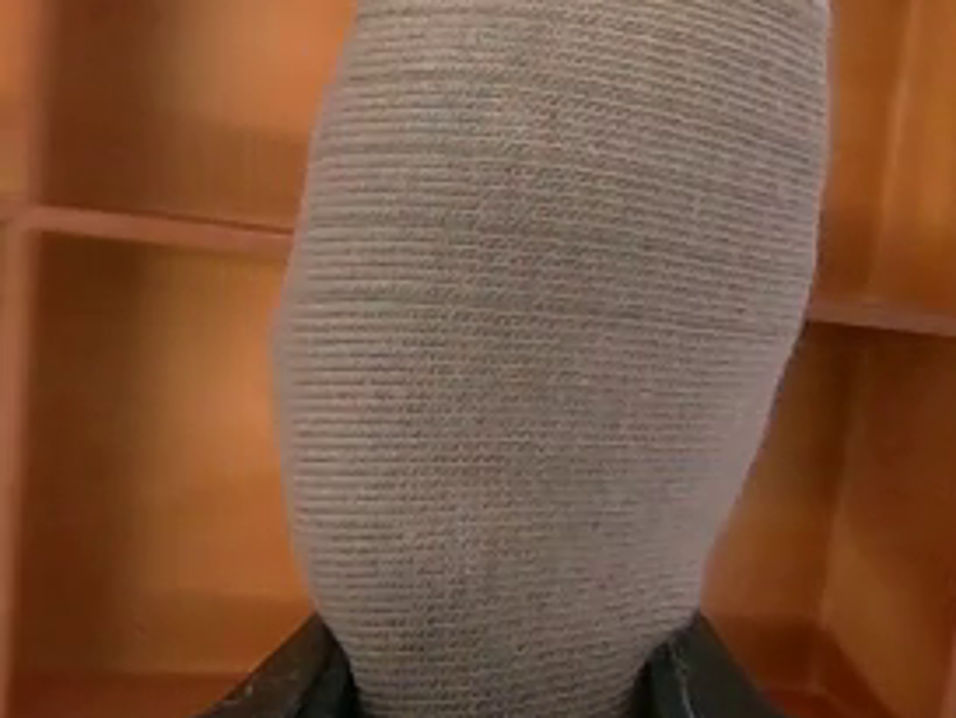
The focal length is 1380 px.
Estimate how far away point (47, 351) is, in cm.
23.2
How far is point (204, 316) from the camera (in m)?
0.240
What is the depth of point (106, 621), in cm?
24.4
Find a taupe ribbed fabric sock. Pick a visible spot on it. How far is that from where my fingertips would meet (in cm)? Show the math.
Where the fingertips would meet: pixel (511, 612), depth ≈ 14.9 cm
Taupe ribbed fabric sock: pixel (558, 222), depth ≈ 10.8 cm
Forward = object depth − fingertip depth = 10.8 − 14.9 = -4.1 cm
Right of the fingertips ≈ 0.5 cm
Down from the fingertips ≈ -3.6 cm
Total distance = √(forward² + right² + down²) = √((-4.1)² + 0.5² + (-3.6)²) = 5.5 cm
